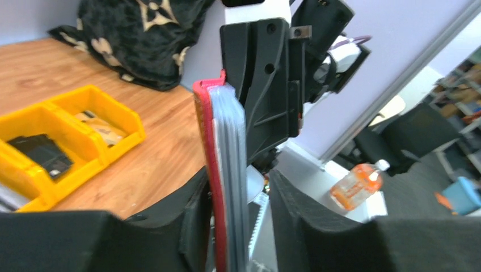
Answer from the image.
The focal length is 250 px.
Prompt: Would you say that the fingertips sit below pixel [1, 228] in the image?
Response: No.

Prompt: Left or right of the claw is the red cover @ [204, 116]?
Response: Horizontally, the red cover @ [204, 116] is offset from the gripper to the left.

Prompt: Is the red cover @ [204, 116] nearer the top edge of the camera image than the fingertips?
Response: Yes.

